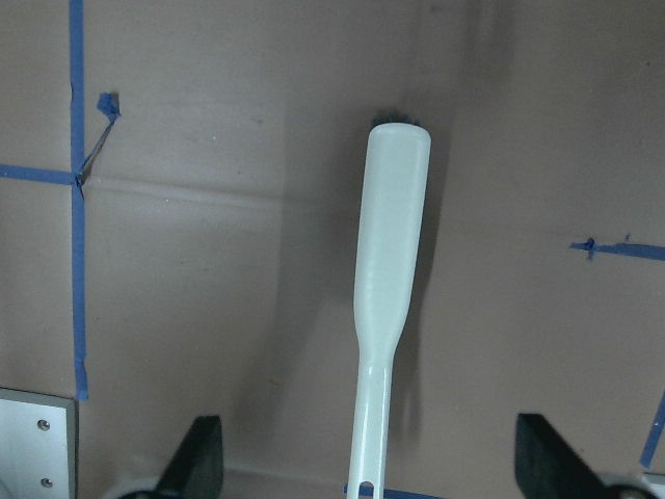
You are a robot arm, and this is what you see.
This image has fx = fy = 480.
Q: In this image, which is closer: point (152, 59) or point (405, 446)? Tell me briefly.
A: Point (152, 59), I think.
Q: From the camera, how far is point (220, 358) (inches)? Tell me briefly.
A: Estimated at 15.6 inches.
Q: How far does the camera sit from point (23, 273) (inches)? Tell me briefly.
A: About 15.1 inches.
